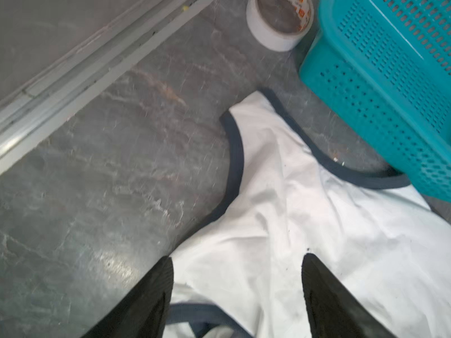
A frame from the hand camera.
Q: What's the vertical misalignment between the gripper heading and the tape roll, seen in the wrist cam?
A: 0.110 m up
Q: What's the vertical misalignment between the gripper heading and the teal basket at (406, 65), seen in the wrist cam?
A: 0.083 m up
Q: State the lateral offset of the teal basket with respect to the gripper tips.
A: 0.299 m right
Q: left or right of the jaws: the tape roll
A: right
